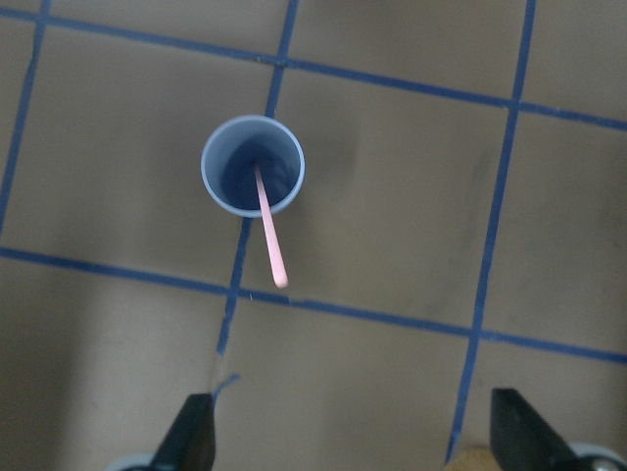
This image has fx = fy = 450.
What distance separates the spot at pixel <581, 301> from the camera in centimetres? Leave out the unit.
45.9
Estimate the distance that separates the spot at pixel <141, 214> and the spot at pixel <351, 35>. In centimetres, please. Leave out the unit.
27.6
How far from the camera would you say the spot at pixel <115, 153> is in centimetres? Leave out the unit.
44.9
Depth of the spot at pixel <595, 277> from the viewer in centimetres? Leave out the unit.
46.0
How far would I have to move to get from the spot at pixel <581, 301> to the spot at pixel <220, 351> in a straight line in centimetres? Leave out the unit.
36.6
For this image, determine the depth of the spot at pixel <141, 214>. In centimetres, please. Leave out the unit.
44.8
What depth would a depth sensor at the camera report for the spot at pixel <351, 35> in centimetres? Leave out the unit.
45.9
